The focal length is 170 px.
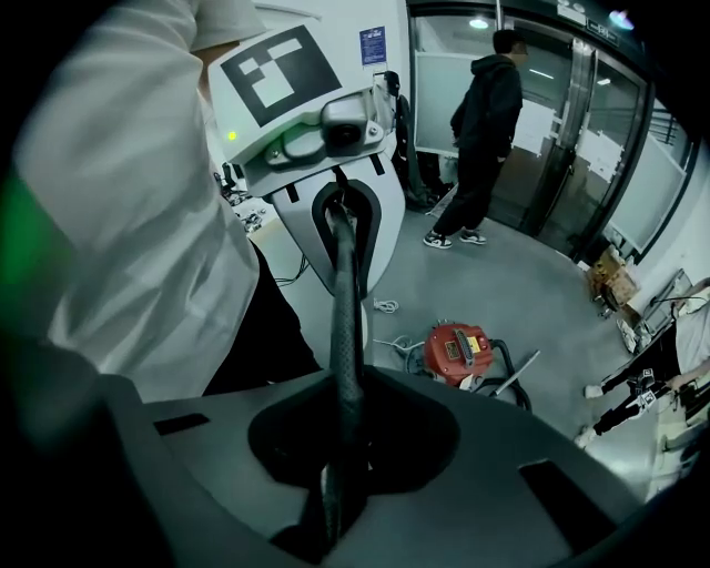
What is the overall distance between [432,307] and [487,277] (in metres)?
0.630

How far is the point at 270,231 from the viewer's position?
2.092 meters

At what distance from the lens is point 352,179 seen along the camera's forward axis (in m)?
0.113

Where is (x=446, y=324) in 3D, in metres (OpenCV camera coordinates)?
(0.347, 0.160, 0.601)

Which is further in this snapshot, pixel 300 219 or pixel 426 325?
pixel 426 325

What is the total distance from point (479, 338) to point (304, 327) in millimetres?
1062

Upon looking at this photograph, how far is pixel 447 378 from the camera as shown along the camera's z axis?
19.05 inches

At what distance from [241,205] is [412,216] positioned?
11.565 feet

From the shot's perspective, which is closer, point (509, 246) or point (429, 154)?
point (509, 246)

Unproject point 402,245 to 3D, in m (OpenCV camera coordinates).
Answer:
(0.427, -0.362, 1.553)

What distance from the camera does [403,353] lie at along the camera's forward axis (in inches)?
36.36

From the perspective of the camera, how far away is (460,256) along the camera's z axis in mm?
1395

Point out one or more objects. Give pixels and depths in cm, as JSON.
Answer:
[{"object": "vacuum", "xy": [457, 347], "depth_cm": 51.6}]

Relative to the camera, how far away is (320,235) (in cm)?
12.4

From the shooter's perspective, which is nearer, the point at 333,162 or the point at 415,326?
the point at 333,162

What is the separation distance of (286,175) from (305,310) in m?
1.234

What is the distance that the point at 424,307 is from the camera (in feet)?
3.677

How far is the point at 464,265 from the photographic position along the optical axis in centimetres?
132.3
